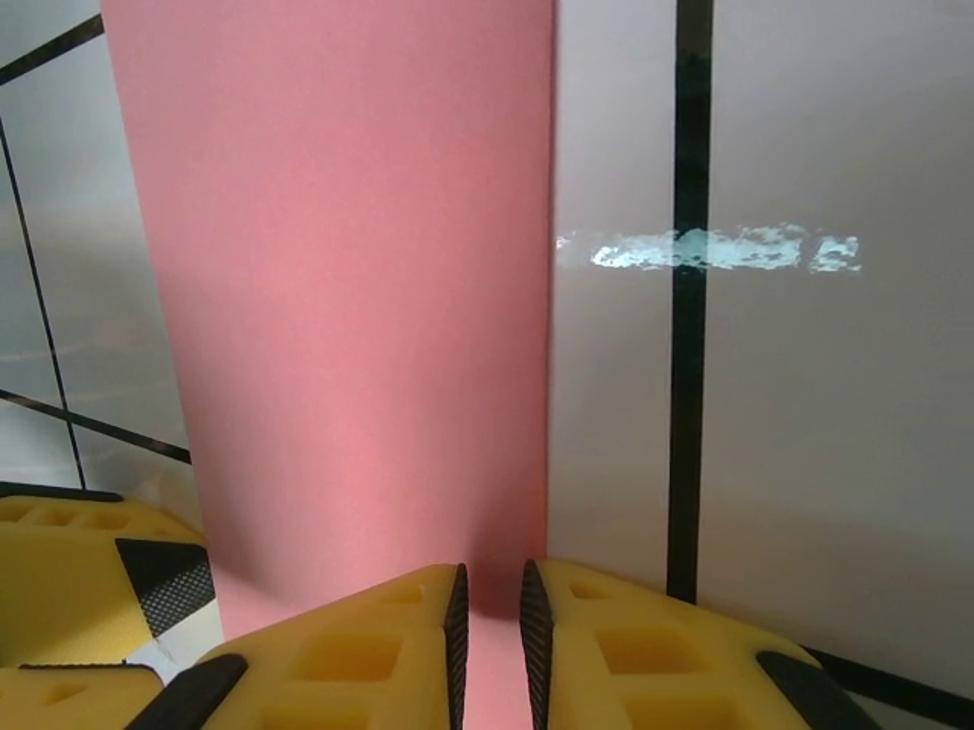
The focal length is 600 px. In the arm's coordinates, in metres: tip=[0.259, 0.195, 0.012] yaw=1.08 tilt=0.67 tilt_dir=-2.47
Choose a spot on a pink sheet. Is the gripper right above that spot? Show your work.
Pink sheet: pixel (340, 155)
Spot straight below the gripper: (511, 583)
Offset right in the image ≈ -0.030 m
Offset up in the image ≈ 0.068 m
Image right, in the arm's axes = (cos(yaw), sin(yaw)) = (cos(1.08), sin(1.08)) = (0.471, 0.882)
Image up, in the arm's axes = (-sin(yaw), cos(yaw)) = (-0.882, 0.471)
Move = offset right × image right + offset up × image up = -0.030 × (0.471, 0.882) + 0.068 × (-0.882, 0.471) = (-0.074, 0.006) m
Target = tip + move = (0.259, 0.195) + (-0.074, 0.006) = (0.185, 0.201) m
Distance to move = √((-0.074)² + 0.006²) = 0.074 m
Lined up (within 0.02 m)? 0.074 ≥ 0.02, so no
